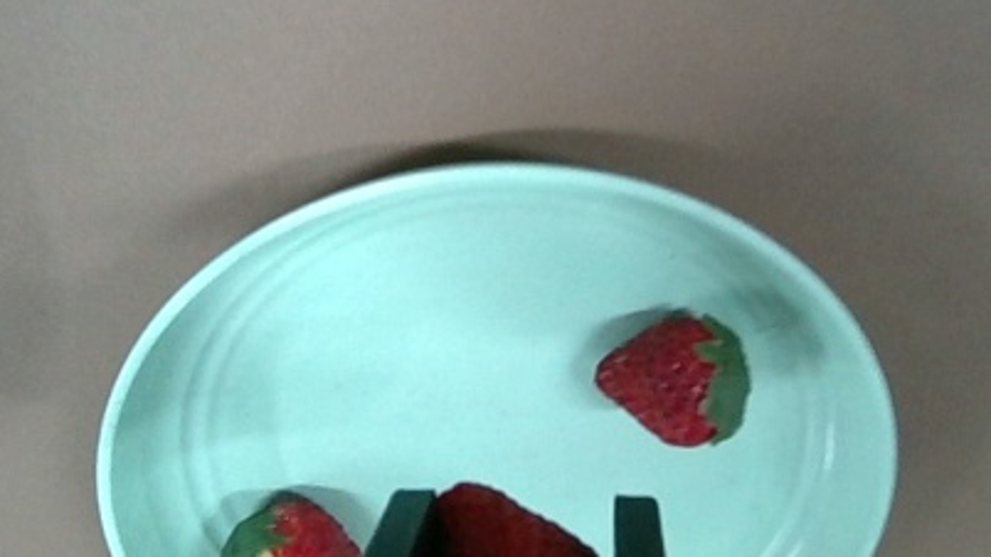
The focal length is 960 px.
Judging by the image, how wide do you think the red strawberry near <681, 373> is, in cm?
That'd be about 3.3 centimetres.

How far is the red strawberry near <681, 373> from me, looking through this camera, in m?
Estimated at 0.230 metres.

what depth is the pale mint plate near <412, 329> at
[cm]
24.1 centimetres or so.

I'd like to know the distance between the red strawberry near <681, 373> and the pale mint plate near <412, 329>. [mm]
It's about 68 millimetres.

